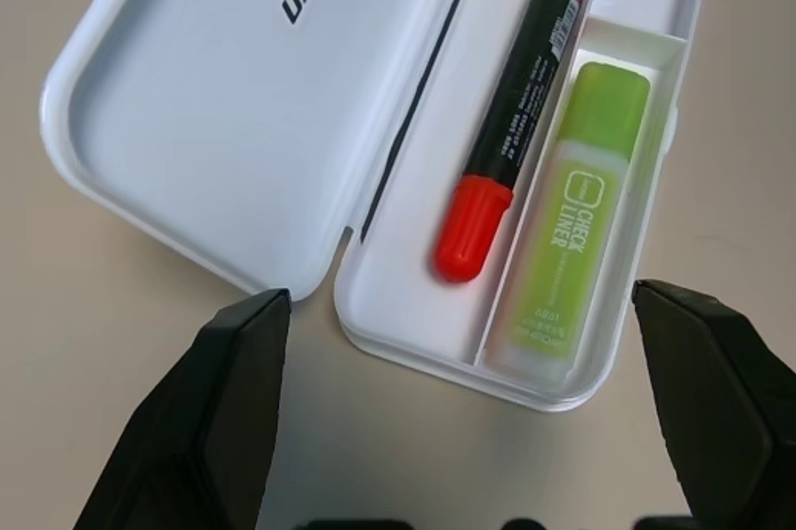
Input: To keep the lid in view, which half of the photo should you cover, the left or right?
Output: right
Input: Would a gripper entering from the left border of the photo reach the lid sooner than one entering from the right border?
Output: yes
